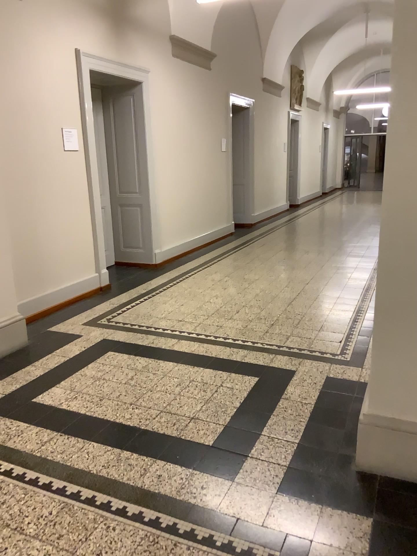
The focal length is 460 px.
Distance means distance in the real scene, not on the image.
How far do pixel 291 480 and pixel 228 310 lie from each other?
239 cm

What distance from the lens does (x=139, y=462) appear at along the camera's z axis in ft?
7.30

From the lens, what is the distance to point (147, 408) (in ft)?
8.91

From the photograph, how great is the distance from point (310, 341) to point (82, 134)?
3.10m

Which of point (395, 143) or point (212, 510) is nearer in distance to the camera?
point (395, 143)

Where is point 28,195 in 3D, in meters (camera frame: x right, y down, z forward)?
(-1.60, -0.68, 4.12)

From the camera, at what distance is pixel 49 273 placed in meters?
4.49

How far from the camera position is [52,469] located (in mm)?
2184

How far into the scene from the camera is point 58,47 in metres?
4.40

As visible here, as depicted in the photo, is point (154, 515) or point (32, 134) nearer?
point (154, 515)

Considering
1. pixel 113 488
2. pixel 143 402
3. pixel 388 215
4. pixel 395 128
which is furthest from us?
pixel 143 402

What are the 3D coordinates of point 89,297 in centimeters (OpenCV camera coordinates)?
(-127, 28, 496)

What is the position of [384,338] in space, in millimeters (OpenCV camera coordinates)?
(763, 289, 1995)

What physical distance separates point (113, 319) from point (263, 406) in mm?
1978

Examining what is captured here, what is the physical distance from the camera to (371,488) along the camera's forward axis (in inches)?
79.1

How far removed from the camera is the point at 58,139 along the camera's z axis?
446 centimetres

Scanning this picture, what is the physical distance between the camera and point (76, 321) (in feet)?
13.8

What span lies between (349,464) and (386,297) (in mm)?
834

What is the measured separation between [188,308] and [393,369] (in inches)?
105

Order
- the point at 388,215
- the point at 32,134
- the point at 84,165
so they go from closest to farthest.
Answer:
the point at 388,215
the point at 32,134
the point at 84,165

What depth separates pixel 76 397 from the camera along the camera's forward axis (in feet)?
9.32

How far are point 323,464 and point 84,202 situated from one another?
12.1 feet
